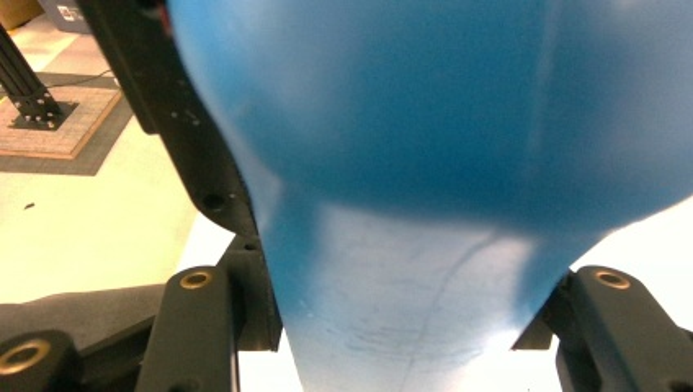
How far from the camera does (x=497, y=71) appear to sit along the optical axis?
0.113 ft

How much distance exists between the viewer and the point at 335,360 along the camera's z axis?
7.9cm

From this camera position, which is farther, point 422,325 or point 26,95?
point 26,95

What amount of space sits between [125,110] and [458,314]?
6.161ft

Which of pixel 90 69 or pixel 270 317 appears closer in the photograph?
pixel 270 317

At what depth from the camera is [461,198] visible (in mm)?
42

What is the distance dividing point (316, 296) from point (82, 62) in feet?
7.730

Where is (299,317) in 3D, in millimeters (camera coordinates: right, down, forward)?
(-9, 25, 72)

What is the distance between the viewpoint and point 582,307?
0.066 m

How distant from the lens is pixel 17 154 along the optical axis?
1355mm

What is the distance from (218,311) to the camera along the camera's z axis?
0.208ft

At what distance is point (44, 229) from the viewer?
114.4cm

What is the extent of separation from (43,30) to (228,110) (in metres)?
2.808

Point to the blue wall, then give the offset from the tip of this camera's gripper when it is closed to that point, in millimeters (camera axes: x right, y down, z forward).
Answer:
[425, 164], offset (0, -10, -73)

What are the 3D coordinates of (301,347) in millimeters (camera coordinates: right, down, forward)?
(-10, 35, 82)

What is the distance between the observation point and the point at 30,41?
76.56 inches

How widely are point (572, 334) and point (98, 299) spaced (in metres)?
0.500
